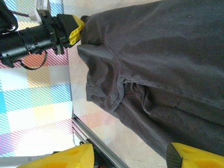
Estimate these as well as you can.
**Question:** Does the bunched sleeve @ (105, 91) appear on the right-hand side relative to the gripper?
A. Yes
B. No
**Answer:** B

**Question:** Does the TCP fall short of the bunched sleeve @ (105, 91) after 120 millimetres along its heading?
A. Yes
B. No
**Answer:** A

